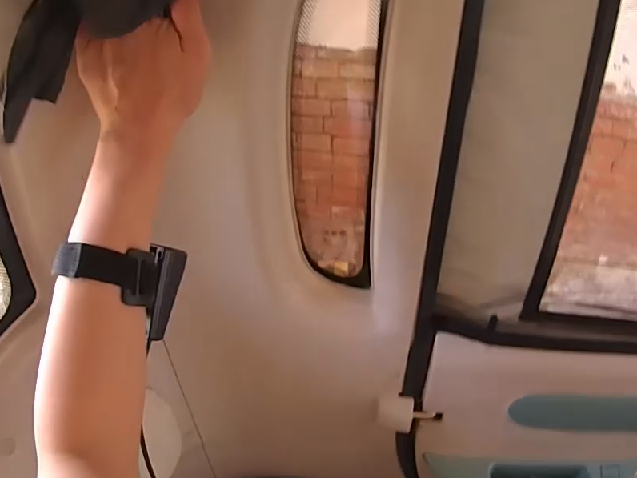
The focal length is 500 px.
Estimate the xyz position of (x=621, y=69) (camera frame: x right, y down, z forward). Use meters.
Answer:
(0.820, -0.496, 1.133)

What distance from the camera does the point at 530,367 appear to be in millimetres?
506

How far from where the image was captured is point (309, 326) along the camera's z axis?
517 mm

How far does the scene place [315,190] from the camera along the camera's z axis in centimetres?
151.6

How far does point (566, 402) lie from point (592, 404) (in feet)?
0.123

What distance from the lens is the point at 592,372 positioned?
50.0 cm

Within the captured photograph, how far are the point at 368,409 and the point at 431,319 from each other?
0.162 metres

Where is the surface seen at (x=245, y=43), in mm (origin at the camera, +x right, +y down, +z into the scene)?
(-59, -149, 356)

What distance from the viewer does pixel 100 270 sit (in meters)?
0.283

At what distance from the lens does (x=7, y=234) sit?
1.241 feet

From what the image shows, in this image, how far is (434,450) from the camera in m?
0.606

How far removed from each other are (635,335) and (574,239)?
1.086 meters

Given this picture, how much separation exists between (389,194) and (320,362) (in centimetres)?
22.5

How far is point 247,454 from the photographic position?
659mm

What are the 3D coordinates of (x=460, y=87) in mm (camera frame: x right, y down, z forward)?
(105, -117, 353)

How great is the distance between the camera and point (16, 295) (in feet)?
1.292
